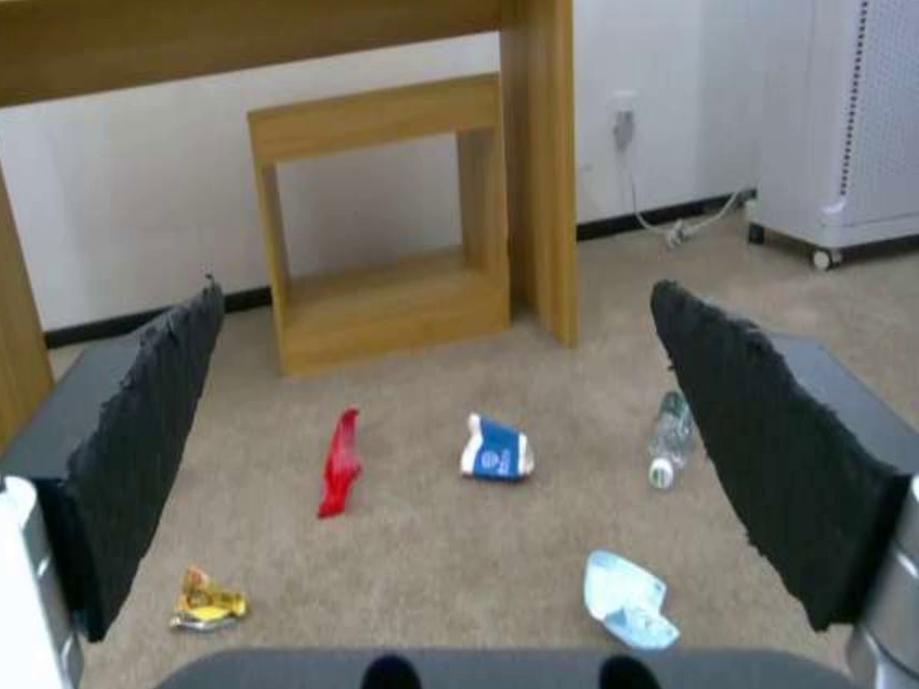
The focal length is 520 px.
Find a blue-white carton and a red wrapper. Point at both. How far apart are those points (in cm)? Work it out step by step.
Blue-white carton: pixel (496, 448), depth ≈ 85.8 cm
Red wrapper: pixel (342, 460), depth ≈ 91.7 cm
Offset across the image ≈ 26.3 cm
Depth offset = 91.7 - 85.8 = 5.9 cm
Total distance = sqrt(offset across the image^2 + depth offset^2) = sqrt(26.3^2 + 5.9^2) = 27.0 cm
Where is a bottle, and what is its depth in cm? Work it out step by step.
Location: (670, 438)
Opposite edges: (652, 434), (694, 446)
Apparent size = sqrt((694 - 652)^2 + (446 - 434)^2) = 44 px
Actual size ≈ 7.1 cm
Depth = focal length * actual size / apparent size = 520 * 7.1 / 44 = 83.9 cm
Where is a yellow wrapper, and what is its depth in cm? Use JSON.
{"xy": [207, 600], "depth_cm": 70.1}
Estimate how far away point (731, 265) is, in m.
1.48
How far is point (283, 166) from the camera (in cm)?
162.8
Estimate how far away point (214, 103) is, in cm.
156.2
